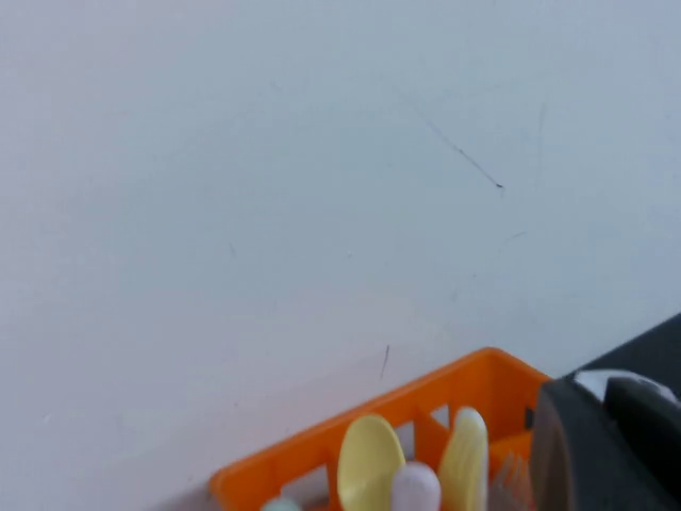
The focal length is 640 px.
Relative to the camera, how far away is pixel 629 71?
20.01 inches

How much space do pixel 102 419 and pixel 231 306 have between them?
0.312ft

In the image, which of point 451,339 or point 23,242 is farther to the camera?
point 451,339

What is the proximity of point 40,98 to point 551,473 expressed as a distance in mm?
282

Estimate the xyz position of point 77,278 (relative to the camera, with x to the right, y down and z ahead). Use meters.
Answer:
(-0.133, 0.007, 0.332)

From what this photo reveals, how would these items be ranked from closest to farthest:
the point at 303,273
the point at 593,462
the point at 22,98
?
the point at 593,462
the point at 22,98
the point at 303,273

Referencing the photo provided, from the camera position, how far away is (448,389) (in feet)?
1.411

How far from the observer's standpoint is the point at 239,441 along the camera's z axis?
421 millimetres

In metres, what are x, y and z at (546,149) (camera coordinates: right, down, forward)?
(0.158, -0.086, 0.485)

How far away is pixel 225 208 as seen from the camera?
14.21 inches

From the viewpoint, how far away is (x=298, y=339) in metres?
0.418

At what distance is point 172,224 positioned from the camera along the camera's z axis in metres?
0.348

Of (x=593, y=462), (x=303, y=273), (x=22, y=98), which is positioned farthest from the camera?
(x=303, y=273)

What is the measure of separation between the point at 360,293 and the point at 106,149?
189 millimetres

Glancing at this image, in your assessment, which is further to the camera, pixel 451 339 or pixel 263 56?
pixel 451 339

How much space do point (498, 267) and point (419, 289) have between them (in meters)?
0.077

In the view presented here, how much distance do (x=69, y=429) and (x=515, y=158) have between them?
13.53 inches

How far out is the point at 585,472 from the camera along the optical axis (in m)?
0.081

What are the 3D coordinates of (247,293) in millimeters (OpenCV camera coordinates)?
(-54, 18, 386)

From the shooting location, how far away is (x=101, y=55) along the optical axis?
0.305m

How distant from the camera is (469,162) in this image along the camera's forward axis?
44.8 centimetres

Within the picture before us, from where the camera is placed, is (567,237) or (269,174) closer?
(269,174)

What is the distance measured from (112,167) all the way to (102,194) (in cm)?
1.4
